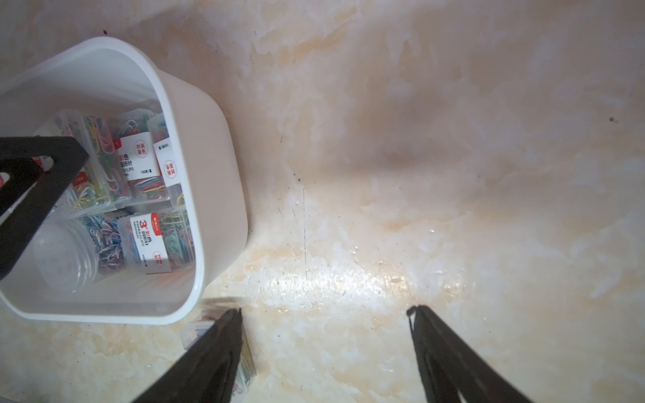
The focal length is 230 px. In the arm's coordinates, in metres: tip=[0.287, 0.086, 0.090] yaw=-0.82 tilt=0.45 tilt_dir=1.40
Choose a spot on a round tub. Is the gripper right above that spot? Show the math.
Round tub: at (66, 258)
Going straight down, the gripper lands at: (355, 256)
Error right in the picture ≈ -0.230 m
Error up in the picture ≈ -0.007 m
Picture right, in the arm's axes = (cos(yaw), sin(yaw)) = (cos(-0.82), sin(-0.82)) = (0.682, -0.731)
Picture up, in the arm's axes = (-sin(yaw), cos(yaw)) = (0.731, 0.682)
Move = error right * picture right + error up * picture up = -0.230 * (0.682, -0.731) + (-0.007) * (0.731, 0.682) = (-0.162, 0.163) m
Goal = tip + move = (0.287, 0.086) + (-0.162, 0.163) = (0.125, 0.249) m
Distance to move = sqrt((-0.162)^2 + 0.163^2) = 0.230 m
Lined up (within 0.02 m)? 0.230 >= 0.02, so no
